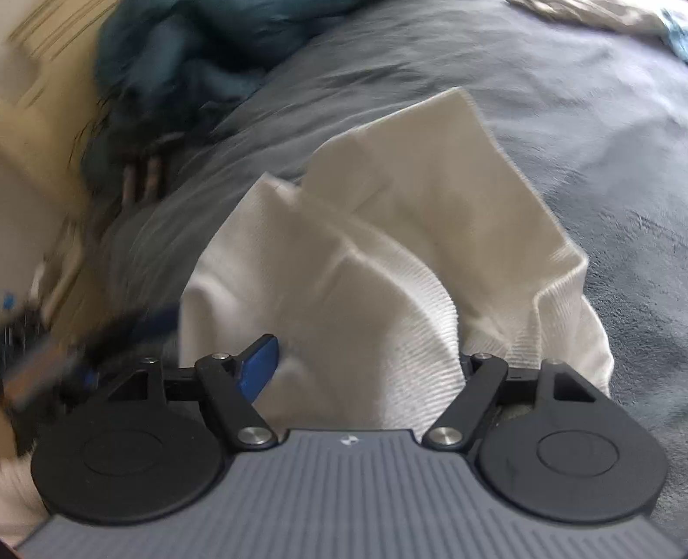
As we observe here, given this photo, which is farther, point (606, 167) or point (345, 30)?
point (345, 30)

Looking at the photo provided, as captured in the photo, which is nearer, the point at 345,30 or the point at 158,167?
the point at 158,167

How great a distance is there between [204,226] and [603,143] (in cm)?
47.3

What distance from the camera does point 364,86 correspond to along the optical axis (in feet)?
1.43

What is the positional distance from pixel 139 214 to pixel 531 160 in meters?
0.61

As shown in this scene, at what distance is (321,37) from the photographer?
25.42 inches

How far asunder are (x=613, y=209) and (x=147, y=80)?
82.0 centimetres

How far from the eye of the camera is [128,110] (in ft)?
1.85

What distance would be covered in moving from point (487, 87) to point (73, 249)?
3.423 feet

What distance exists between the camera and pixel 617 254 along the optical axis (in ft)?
0.57

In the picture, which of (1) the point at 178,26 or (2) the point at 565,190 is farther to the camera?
(1) the point at 178,26

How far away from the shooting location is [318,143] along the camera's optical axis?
0.39m

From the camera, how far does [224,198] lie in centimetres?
40.7

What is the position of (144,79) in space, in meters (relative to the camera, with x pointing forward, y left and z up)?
(0.512, 0.444, 0.435)

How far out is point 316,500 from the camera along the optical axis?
45mm

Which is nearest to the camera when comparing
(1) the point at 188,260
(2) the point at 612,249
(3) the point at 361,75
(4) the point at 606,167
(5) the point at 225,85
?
(2) the point at 612,249

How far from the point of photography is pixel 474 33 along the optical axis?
41.6cm

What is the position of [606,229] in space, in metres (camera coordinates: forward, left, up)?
(0.186, -0.201, 0.036)

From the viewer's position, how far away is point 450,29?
1.488 feet

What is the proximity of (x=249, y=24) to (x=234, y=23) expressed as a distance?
0.03m

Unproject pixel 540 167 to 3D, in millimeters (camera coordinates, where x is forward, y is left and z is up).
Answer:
(238, -176, 99)

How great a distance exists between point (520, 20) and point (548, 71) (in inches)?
9.32

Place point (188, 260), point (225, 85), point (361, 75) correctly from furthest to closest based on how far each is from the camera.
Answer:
point (225, 85) > point (361, 75) > point (188, 260)
